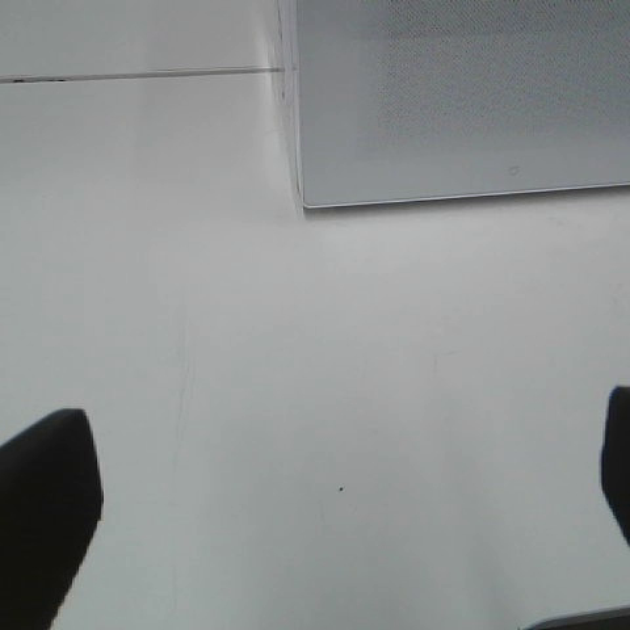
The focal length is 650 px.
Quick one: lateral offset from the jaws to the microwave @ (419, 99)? right by 5.3cm
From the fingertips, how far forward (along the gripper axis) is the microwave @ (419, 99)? about 38.7cm
